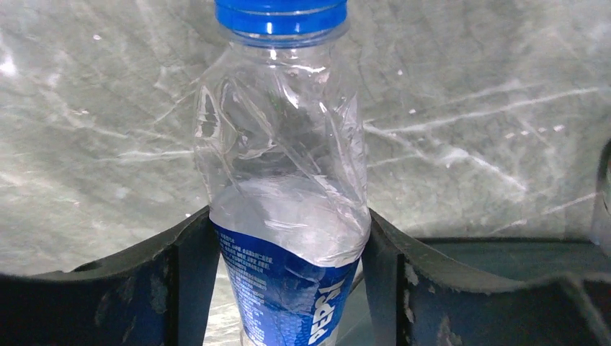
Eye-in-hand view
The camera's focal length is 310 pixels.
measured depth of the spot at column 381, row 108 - 0.140 m
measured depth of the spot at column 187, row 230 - 0.106 m
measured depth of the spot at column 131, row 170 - 0.139 m
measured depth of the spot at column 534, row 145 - 0.179 m
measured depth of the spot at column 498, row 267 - 0.237 m
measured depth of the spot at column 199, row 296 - 0.115 m
